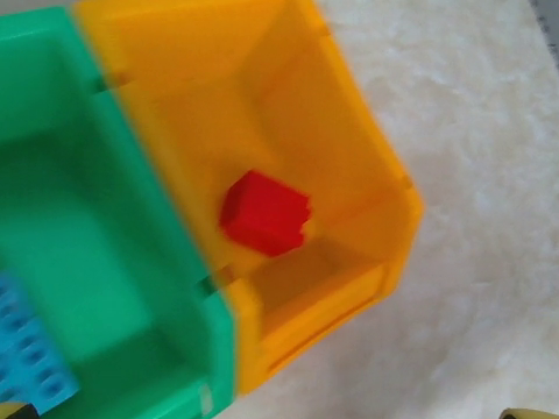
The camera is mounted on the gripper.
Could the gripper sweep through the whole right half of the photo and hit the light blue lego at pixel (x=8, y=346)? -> No
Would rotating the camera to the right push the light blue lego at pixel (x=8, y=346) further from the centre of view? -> Yes
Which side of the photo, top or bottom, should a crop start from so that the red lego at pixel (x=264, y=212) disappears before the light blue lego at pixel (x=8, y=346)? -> Top
